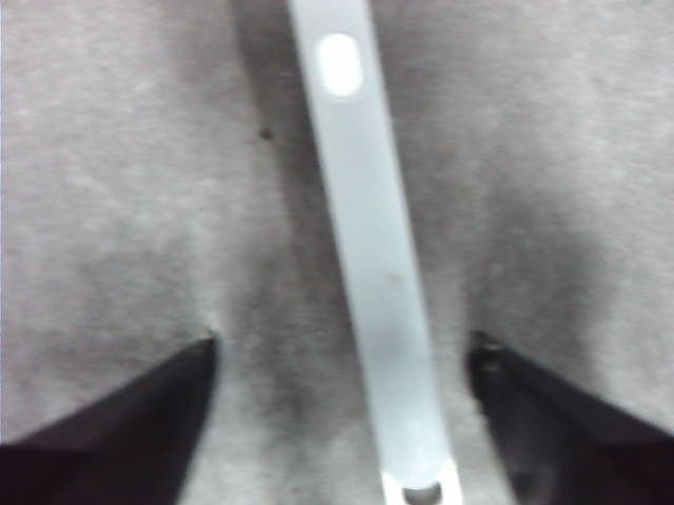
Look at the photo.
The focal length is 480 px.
What's the range from the camera to the handle located at (363, 233)? In inches, please. No need to be exact.

4 in

camera view, up or down, to get the fingers pointed at the handle located at (363, 233)

up

